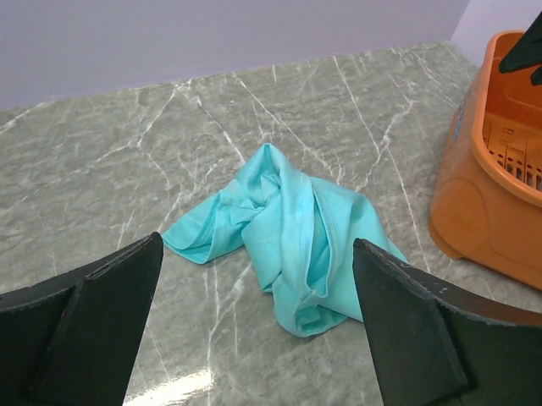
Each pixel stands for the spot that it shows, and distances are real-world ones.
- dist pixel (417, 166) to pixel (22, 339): 23.1 inches
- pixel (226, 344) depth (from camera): 14.5 inches
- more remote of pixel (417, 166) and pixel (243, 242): pixel (417, 166)
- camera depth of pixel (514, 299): 17.0 inches
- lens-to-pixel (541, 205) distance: 12.4 inches
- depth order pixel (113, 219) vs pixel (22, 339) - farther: pixel (113, 219)
